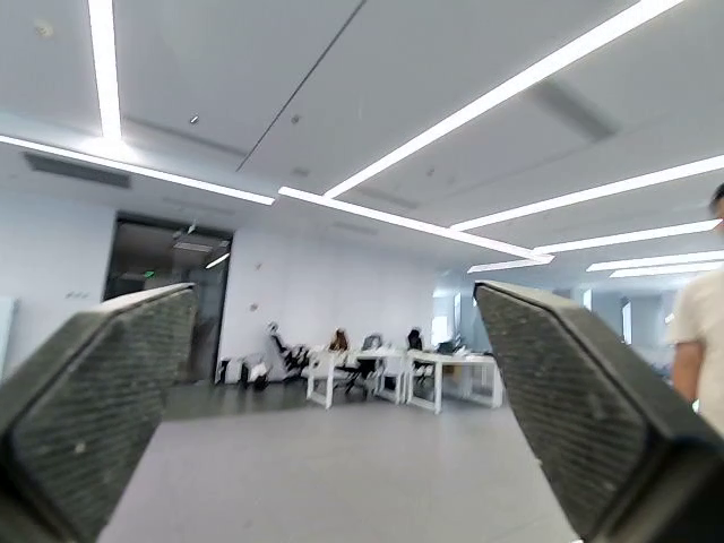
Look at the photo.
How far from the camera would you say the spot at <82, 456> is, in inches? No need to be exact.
3 inches from the camera.
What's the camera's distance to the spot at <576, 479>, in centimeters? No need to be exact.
Approximately 7 centimeters.
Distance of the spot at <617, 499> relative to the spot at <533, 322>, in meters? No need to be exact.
They're about 0.04 meters apart.
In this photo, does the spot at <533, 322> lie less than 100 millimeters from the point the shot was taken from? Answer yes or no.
yes
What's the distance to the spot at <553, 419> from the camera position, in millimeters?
Roughly 77 millimeters.
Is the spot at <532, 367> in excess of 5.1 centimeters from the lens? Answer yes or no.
yes
